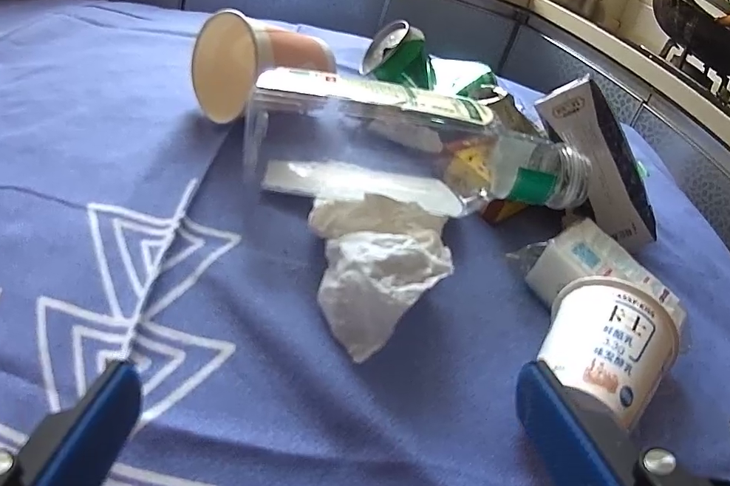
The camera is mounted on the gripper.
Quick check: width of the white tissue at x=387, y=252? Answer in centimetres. 5.6 cm
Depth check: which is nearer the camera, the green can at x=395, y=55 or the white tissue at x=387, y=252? the white tissue
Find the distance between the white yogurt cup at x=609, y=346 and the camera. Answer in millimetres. 152 mm
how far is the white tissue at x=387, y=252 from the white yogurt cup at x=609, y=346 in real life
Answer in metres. 0.098 m
